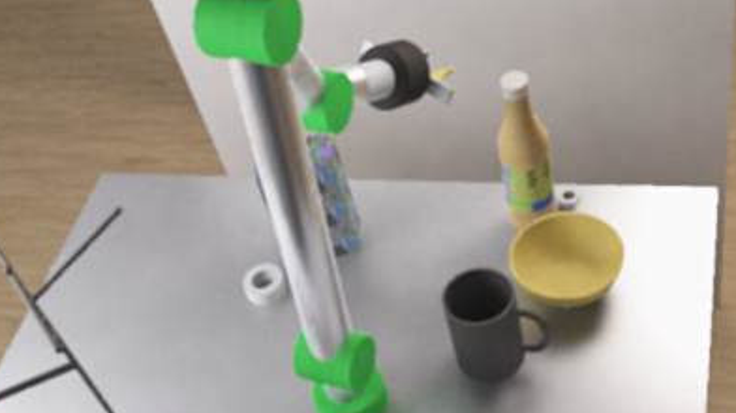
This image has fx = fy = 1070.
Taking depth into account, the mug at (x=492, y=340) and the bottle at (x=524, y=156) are twenty-three centimetres apart.
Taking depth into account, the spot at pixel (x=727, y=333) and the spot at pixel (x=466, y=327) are one hundred one centimetres apart.
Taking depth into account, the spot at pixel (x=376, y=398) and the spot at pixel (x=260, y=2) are fifty-one centimetres apart.
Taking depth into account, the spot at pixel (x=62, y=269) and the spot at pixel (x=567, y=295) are sixty centimetres apart.
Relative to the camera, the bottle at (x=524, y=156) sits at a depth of one hundred twenty-seven centimetres.
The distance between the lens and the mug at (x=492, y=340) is one hundred seventeen centimetres.
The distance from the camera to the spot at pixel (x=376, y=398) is one hundred twenty-one centimetres.
